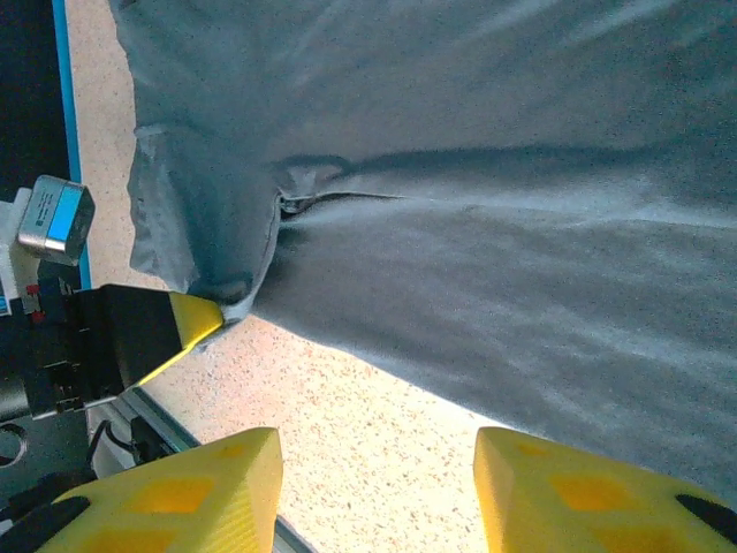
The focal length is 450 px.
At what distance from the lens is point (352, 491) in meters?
0.31

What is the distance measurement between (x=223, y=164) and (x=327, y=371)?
179 millimetres

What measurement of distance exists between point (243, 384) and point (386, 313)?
0.18 meters

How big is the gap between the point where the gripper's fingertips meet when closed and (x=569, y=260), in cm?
13.5

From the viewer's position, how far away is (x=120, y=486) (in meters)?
0.07

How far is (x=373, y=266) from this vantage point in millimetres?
264

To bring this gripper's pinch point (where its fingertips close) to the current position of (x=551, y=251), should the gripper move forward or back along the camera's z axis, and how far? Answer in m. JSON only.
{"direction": "forward", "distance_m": 0.102}

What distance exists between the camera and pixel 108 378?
24.3 centimetres

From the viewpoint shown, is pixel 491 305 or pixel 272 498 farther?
pixel 491 305

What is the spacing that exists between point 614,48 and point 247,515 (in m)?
0.19

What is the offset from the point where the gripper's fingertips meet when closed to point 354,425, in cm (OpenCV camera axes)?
(-1.2, 6.1, 20.6)

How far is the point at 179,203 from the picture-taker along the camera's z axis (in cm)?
39.6

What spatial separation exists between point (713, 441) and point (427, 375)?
5.03 inches

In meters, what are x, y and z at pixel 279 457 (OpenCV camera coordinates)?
(-0.019, 0.037, 0.093)

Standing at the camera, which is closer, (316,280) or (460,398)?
(460,398)

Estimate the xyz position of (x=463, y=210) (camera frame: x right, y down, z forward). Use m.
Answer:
(0.045, -0.034, 0.220)

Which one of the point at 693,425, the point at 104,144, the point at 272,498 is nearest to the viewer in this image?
the point at 272,498

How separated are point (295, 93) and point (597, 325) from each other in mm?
220

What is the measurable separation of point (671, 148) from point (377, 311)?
16.4cm

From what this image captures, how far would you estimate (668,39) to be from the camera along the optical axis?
0.511ft

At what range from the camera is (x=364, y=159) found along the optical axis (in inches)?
10.03

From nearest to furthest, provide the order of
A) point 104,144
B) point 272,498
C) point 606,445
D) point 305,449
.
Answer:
point 272,498 < point 606,445 < point 305,449 < point 104,144

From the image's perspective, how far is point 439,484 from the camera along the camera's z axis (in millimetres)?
257

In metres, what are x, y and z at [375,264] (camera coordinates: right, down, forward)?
(0.003, -0.010, 0.262)

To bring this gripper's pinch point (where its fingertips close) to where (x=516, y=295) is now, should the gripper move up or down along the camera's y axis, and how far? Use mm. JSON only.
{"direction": "up", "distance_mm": 28}

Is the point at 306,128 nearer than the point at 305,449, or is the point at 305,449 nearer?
the point at 306,128

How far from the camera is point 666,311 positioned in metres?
0.17
